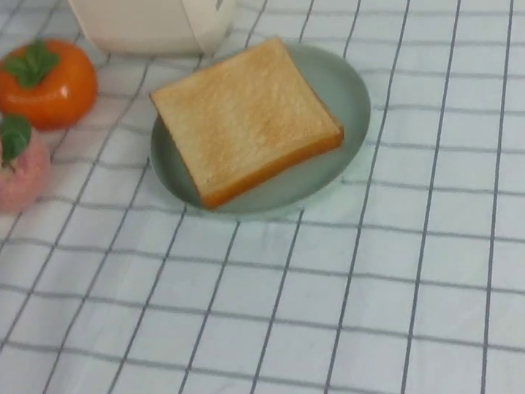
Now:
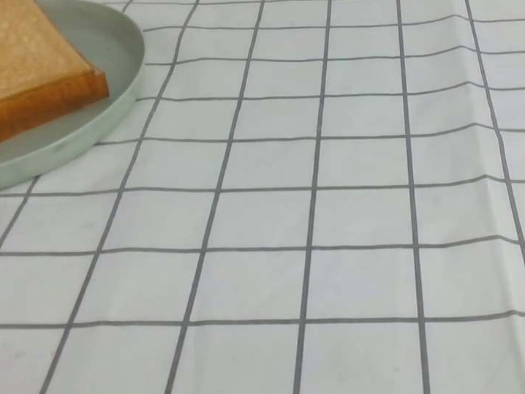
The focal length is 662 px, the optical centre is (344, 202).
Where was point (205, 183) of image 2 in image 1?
[415, 225]
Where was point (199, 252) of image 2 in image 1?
[415, 283]
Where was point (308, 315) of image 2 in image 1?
[489, 341]
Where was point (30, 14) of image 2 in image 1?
[292, 76]
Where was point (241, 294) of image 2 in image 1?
[445, 320]
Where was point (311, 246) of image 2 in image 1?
[490, 288]
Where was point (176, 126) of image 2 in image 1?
[393, 172]
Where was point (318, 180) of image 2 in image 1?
[495, 232]
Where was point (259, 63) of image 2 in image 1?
[451, 112]
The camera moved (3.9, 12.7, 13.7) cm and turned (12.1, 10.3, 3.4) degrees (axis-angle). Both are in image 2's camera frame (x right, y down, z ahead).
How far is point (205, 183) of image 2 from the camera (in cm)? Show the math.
Match in image 1: (415, 225)
Lens distortion: small
Without the rotation = (415, 225) rotated by (-12.1, -10.3, -3.4) degrees = (301, 367)
Disparity in y = 367 − 183 = 184 px
Pixels from centre = 367 − 202 = 165 px
Depth = (focal length × move down − pixels from centre × move ahead) / disparity = (662 × 12.7 − 165 × 13.7) / 184 = (8407.4 − 2260.5) / 184 = 6146.9 / 184 = 33.4 cm
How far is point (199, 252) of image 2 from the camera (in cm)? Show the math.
Match in image 1: (415, 283)
Lens distortion: small
Without the rotation = (415, 283) rotated by (-12.1, -10.3, -3.4) degrees = (305, 430)
Disparity in y = 430 − 252 = 178 px
Pixels from centre = 430 − 202 = 228 px
Depth = (focal length × move down − pixels from centre × move ahead) / disparity = (662 × 12.7 − 228 × 13.7) / 178 = (8407.4 − 3123.6) / 178 = 5283.8 / 178 = 29.7 cm
